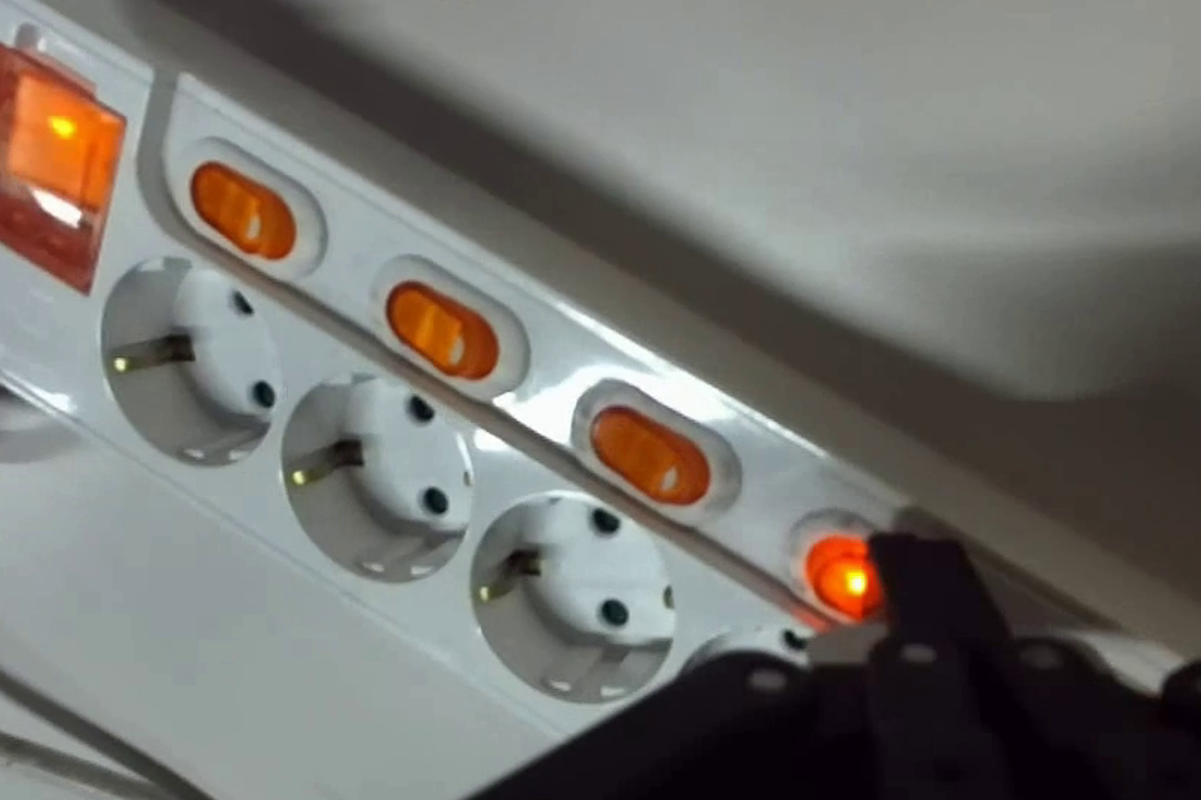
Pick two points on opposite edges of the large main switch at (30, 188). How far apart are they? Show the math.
Real size ≈ 3.4 cm
Edge pixels: (17, 255), (55, 67)
Size in pixels = √((55 − 17)² + (255 − 67)²) = 192 px
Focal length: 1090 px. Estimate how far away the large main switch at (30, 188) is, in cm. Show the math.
Depth = focal length × real size ÷ size in pixels = 1090 × 3.4 ÷ 192 = 19.3 cm
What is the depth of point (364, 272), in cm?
18.5
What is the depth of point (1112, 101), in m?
0.175
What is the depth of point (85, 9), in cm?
18.6
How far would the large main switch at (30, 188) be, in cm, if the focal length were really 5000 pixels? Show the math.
Depth = focal length × real size ÷ size in pixels = 5000 × 3.4 ÷ 192 = 88.5 cm
